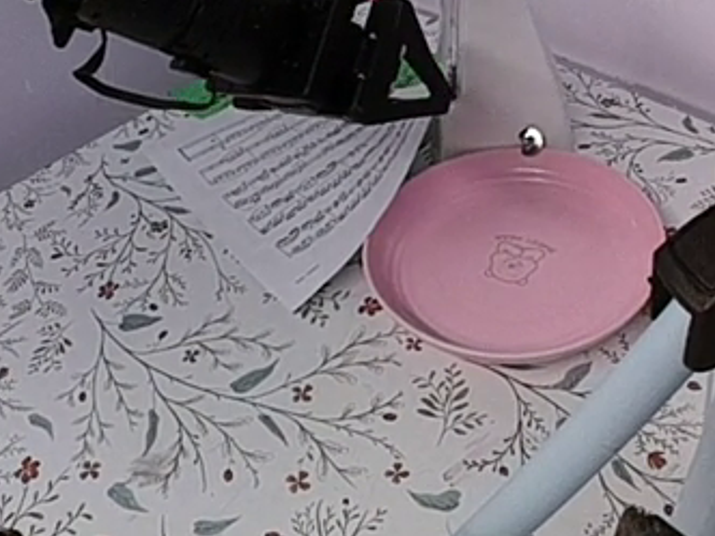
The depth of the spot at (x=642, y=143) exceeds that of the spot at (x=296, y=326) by 8cm.
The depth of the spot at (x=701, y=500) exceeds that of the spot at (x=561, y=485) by 3cm.
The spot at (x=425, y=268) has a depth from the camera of 50cm.
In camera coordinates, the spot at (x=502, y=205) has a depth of 52cm.
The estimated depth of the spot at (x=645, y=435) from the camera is 38cm.
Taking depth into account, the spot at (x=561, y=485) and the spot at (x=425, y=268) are 35cm apart.
